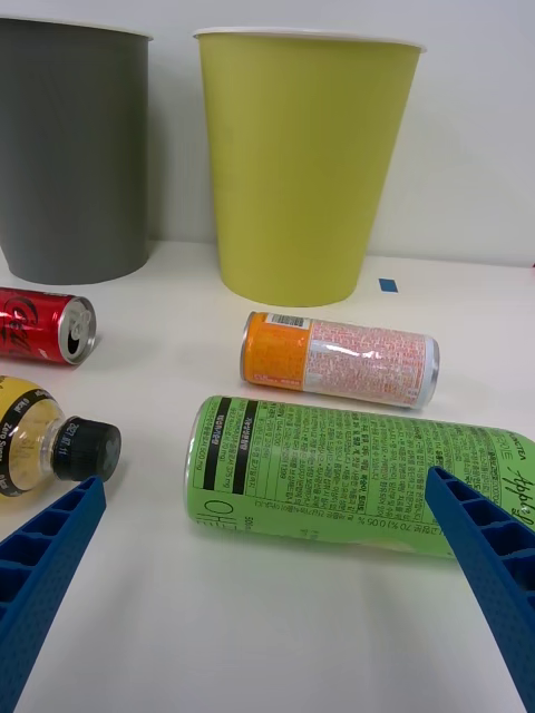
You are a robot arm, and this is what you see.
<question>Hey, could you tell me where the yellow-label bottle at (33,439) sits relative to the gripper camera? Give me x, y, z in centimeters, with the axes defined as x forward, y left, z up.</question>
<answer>21.1, 11.3, -4.0</answer>
